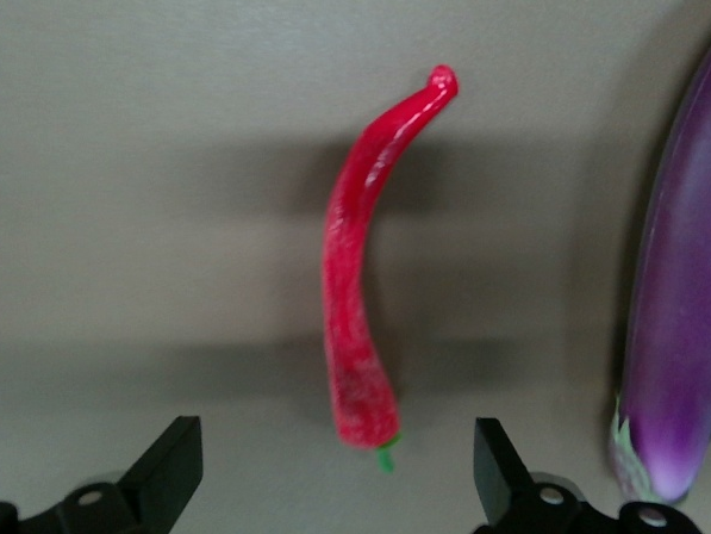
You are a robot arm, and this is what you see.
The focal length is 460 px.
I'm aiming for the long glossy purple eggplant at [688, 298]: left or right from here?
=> right
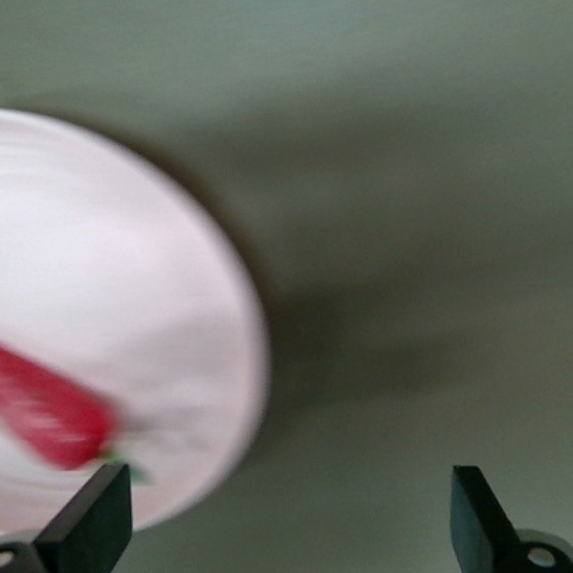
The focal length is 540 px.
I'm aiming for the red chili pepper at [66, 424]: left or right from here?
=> left
